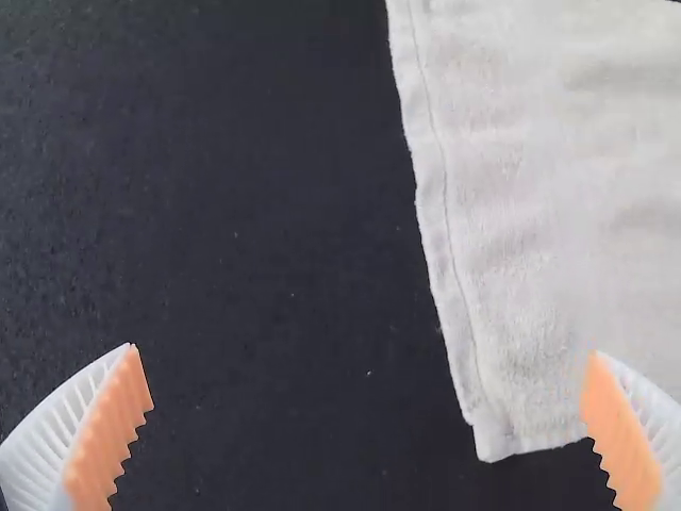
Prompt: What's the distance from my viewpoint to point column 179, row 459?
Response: 22 centimetres

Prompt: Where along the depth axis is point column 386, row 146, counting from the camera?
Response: 28 centimetres

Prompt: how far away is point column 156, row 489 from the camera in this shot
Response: 21 centimetres

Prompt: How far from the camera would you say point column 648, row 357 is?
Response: 25 centimetres

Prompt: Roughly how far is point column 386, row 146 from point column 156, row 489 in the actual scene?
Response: 19 centimetres

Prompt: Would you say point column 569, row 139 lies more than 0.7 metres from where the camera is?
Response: no

